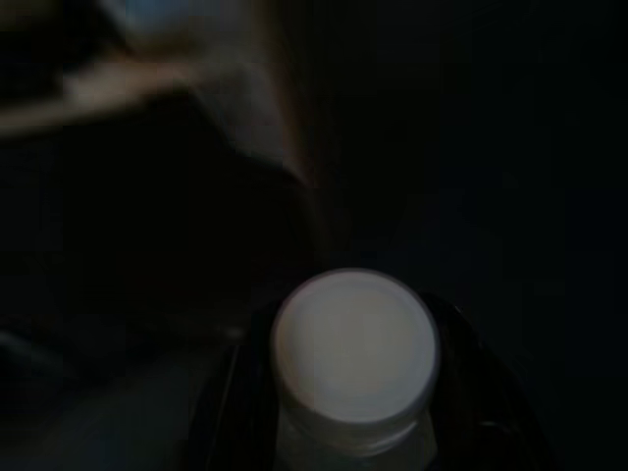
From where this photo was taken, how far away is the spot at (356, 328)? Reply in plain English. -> In camera coordinates, the spot at (356, 328) has a depth of 7.7 cm.
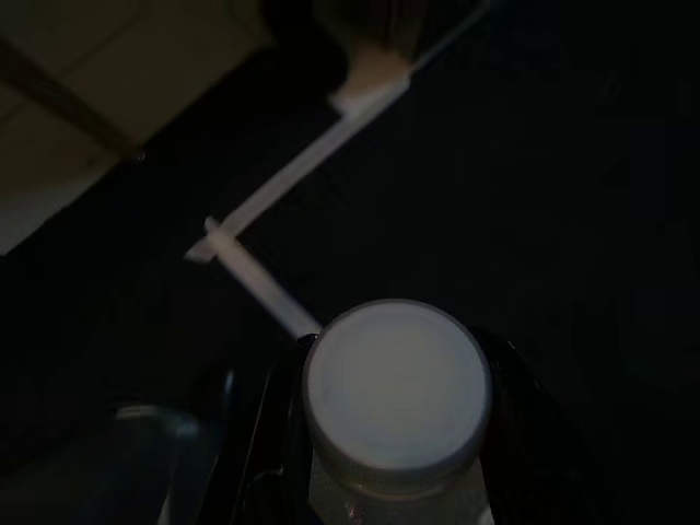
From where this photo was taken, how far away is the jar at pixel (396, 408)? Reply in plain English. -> In camera coordinates, the jar at pixel (396, 408) has a depth of 7.1 cm.
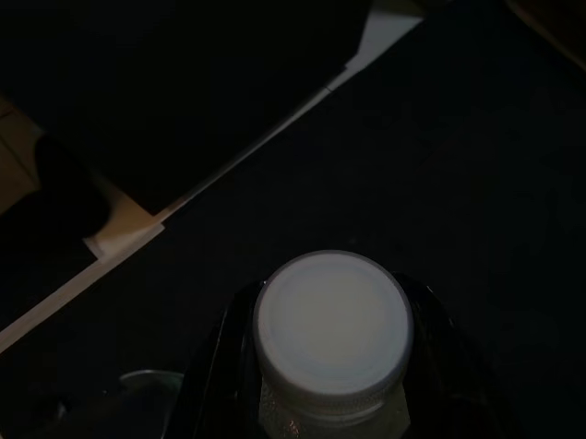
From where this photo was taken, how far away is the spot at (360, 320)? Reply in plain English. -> In camera coordinates, the spot at (360, 320) has a depth of 7.5 cm.
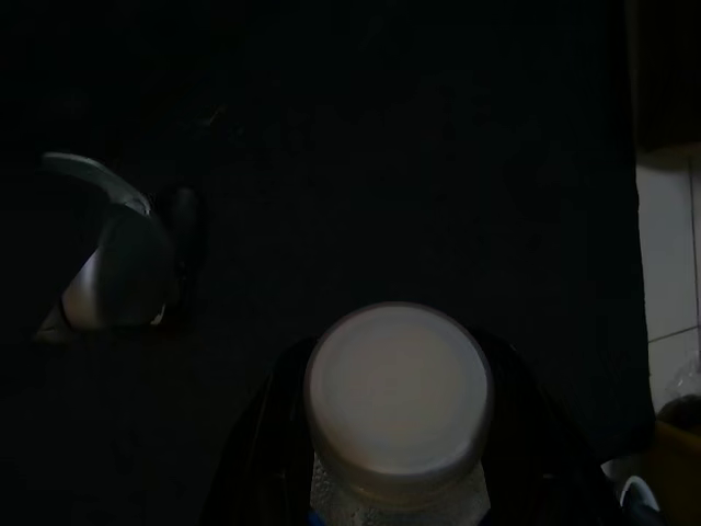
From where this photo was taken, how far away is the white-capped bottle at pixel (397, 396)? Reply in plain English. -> In camera coordinates, the white-capped bottle at pixel (397, 396) has a depth of 7.1 cm.
